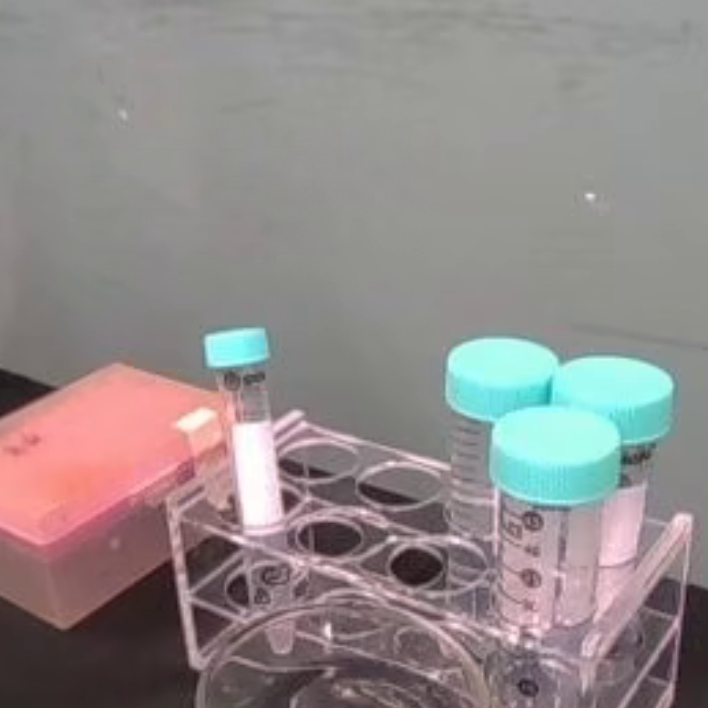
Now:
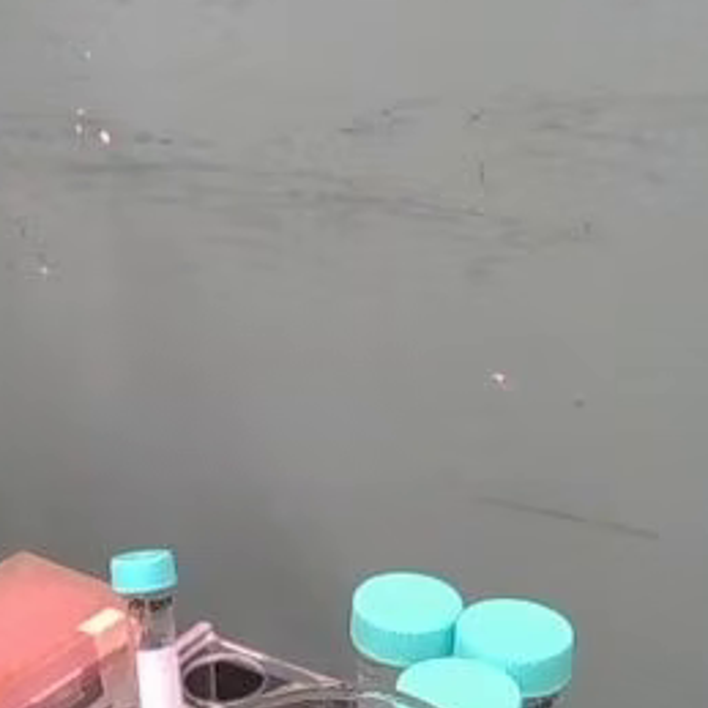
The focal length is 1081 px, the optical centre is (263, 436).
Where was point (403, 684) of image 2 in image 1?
[498, 435]
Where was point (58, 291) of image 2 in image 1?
[138, 133]
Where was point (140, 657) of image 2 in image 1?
[237, 431]
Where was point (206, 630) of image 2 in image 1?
[299, 417]
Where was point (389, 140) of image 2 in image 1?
out of view
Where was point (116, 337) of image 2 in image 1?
[197, 178]
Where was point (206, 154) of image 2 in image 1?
out of view
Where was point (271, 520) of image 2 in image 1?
[357, 358]
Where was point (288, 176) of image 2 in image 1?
out of view
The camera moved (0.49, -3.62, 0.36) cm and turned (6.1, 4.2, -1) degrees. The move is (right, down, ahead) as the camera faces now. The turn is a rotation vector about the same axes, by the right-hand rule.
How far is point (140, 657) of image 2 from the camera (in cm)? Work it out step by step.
In image 1: (237, 431)
Lens distortion: small
With the camera's turn undone = (237, 431) rotated by (-6.1, -4.2, 1) degrees = (156, 546)
Parallax in y = 546 - 657 = -111 px
Pixels from centre = 546 - 436 = 110 px
Depth = (focal length × move down - pixels from centre × move ahead) / parallax = (1081 × (-3.62) - 110 × 0.36) / (-111) = (-3913.22 - 39.6) / (-111) = -3952.82 / (-111) = 35.6 cm
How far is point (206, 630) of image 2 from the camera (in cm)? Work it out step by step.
In image 1: (299, 417)
Lens distortion: small
With the camera's turn undone = (299, 417) rotated by (-6.1, -4.2, 1) degrees = (219, 532)
Parallax in y = 532 - 630 = -98 px
Pixels from centre = 532 - 436 = 96 px
Depth = (focal length × move down - pixels from centre × move ahead) / parallax = (1081 × (-3.62) - 96 × 0.36) / (-98) = (-3913.22 - 34.56) / (-98) = -3947.78 / (-98) = 40.3 cm
